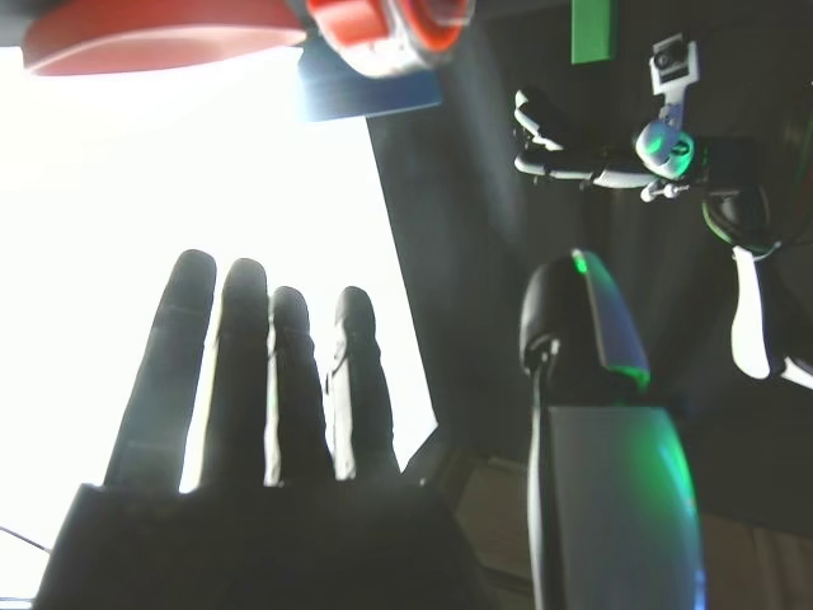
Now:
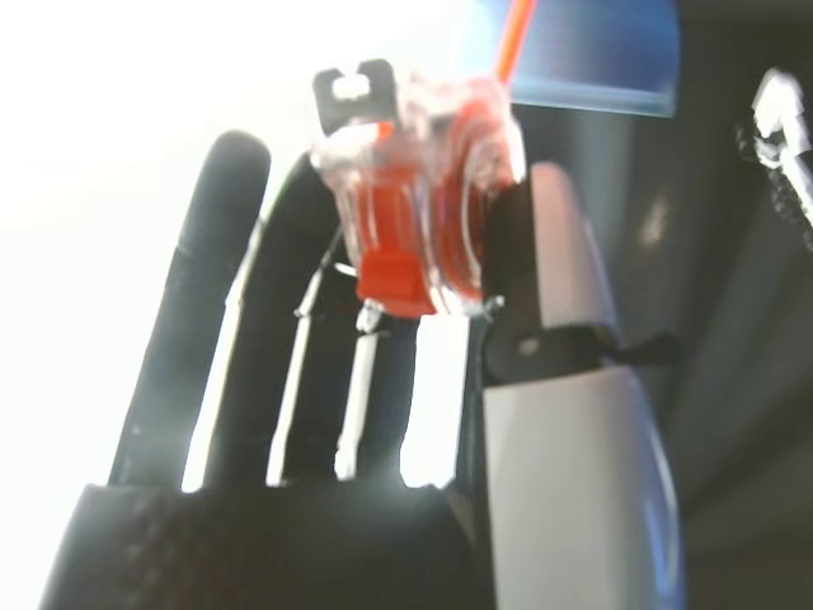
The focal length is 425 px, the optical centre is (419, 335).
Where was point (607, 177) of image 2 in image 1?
[495, 129]
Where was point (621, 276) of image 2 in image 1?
[531, 207]
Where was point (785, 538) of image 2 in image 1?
[742, 401]
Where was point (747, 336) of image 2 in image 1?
[646, 229]
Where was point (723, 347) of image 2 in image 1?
[631, 244]
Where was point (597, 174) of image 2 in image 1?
[487, 130]
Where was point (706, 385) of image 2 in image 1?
[629, 281]
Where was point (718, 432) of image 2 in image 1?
[653, 320]
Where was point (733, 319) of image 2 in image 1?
[630, 218]
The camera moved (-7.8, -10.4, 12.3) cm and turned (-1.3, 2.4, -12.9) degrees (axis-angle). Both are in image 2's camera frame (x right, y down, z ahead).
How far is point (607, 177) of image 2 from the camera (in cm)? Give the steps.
In image 1: (495, 129)
Lens distortion: small
Corrected for the turn = (495, 129) rotated by (1.3, -2.4, 12.9) degrees = (523, 139)
Disparity in x = 523 - 607 = -84 px
Pixels from centre = 523 - 419 = 104 px
Depth = (focal length * move right - pixels from centre * move ahead) / disparity = (425 * (-7.8) - 104 * 12.3) / (-84) = (-3315 - 1279.2) / (-84) = -4594.2 / (-84) = 54.7 cm
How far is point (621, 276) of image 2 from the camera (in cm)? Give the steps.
In image 1: (531, 207)
Lens distortion: small
Corrected for the turn = (531, 207) rotated by (1.3, -2.4, 12.9) degrees = (540, 224)
Disparity in x = 540 - 621 = -81 px
Pixels from centre = 540 - 419 = 121 px
Depth = (focal length * move right - pixels from centre * move ahead) / disparity = (425 * (-7.8) - 121 * 12.3) / (-81) = (-3315 - 1488.3) / (-81) = -4803.3 / (-81) = 59.3 cm
